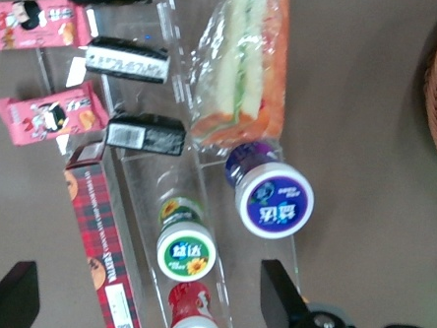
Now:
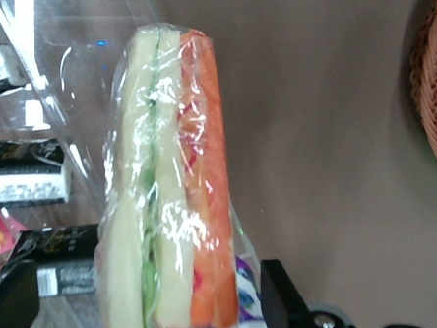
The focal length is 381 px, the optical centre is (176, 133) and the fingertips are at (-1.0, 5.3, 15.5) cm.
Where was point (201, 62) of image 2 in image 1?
out of view
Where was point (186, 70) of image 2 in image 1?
out of view
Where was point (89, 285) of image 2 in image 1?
[163, 146]
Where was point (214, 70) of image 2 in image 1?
[287, 3]
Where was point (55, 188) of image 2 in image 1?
[160, 70]
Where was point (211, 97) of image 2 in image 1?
[284, 15]
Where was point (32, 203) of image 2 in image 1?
[142, 78]
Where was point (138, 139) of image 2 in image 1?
[239, 28]
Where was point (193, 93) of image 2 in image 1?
[274, 10]
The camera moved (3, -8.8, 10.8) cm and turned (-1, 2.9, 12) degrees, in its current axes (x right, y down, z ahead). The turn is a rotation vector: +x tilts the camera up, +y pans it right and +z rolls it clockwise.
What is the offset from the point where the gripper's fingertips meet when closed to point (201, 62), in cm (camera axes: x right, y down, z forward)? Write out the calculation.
In image 1: out of view, so can't triangulate
Estimated depth: about 18.6 cm
Right of the camera = (x - centre x) * depth / focal length = (201 - 176) * 18.6 / 381 = 1.2 cm
Down from the camera = (y - centre y) * depth / focal length = (62 - 133) * 18.6 / 381 = -3.5 cm
Offset = (right, down, depth) - fingertips = (1.2, -3.5, 18.6) - (-1.0, 5.3, 15.5) = (2.2, -8.8, 3.1) cm
Is that point where the fingertips would close? no
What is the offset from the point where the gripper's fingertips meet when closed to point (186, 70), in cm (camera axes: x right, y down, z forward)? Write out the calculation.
In image 1: out of view, so can't triangulate
Estimated depth: about 18.1 cm
Right of the camera = (x - centre x) * depth / focal length = (186 - 176) * 18.1 / 381 = 0.5 cm
Down from the camera = (y - centre y) * depth / focal length = (70 - 133) * 18.1 / 381 = -3.0 cm
Offset = (right, down, depth) - fingertips = (0.5, -3.0, 18.1) - (-1.0, 5.3, 15.5) = (1.5, -8.3, 2.6) cm
Is that point where the fingertips would close? no
